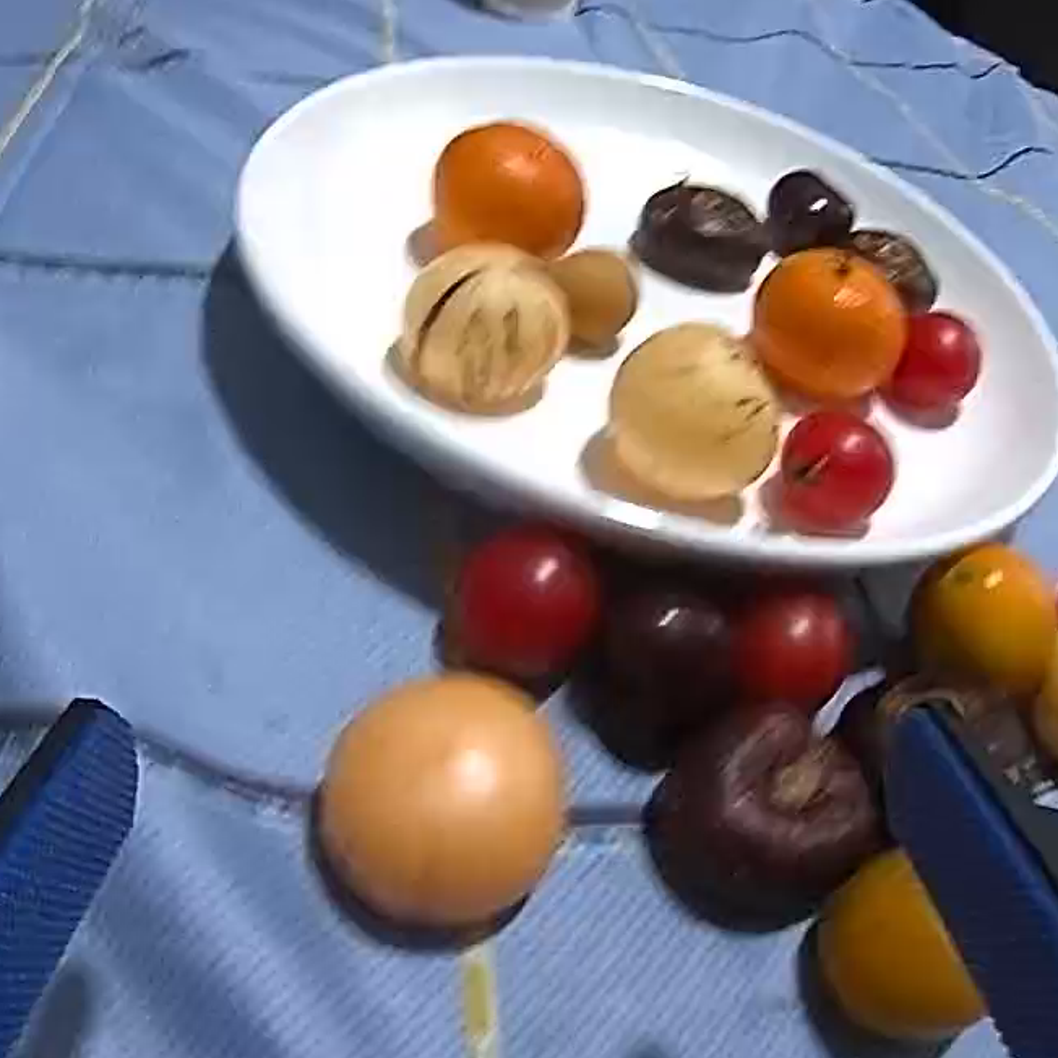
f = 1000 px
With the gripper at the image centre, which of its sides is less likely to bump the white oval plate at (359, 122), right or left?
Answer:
right
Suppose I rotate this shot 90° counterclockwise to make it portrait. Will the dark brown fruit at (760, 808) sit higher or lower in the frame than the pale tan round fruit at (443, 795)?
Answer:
higher
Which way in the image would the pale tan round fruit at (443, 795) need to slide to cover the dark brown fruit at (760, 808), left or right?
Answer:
right
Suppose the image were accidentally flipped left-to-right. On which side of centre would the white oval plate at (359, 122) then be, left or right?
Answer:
right
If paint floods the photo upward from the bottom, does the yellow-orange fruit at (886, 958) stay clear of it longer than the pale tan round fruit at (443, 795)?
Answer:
no
